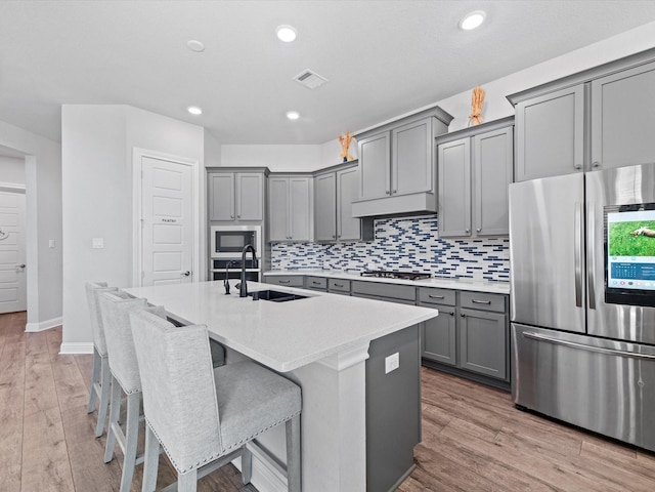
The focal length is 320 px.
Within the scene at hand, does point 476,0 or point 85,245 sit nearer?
point 476,0

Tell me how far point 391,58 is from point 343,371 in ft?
8.88

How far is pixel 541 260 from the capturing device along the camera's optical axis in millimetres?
2254

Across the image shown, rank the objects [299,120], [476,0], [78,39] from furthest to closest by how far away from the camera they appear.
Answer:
[299,120], [78,39], [476,0]

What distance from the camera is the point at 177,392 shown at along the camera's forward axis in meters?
1.02

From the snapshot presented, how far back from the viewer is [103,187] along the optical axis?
12.4ft

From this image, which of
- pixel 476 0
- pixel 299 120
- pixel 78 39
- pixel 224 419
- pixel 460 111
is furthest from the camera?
pixel 299 120

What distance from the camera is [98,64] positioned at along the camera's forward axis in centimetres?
288

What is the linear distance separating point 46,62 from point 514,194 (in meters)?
4.19

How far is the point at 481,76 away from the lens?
3107 mm

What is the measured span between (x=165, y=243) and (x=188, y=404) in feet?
11.3

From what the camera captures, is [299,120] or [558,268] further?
[299,120]

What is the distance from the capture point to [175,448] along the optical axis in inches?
41.6

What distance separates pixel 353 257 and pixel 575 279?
114 inches

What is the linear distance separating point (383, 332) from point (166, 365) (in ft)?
2.67

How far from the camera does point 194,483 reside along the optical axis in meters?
1.10

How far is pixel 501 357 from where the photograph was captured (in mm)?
2666

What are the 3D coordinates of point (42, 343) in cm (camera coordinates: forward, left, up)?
(412, 372, -128)

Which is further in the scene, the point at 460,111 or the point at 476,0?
the point at 460,111

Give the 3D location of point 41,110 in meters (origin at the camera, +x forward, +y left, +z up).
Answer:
(3.89, 3.52, 1.67)

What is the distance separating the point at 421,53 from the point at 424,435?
2.97 metres

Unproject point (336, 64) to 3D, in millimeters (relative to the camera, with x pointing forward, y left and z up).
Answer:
(2896, -80, 1667)

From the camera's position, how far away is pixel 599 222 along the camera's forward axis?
2021 millimetres
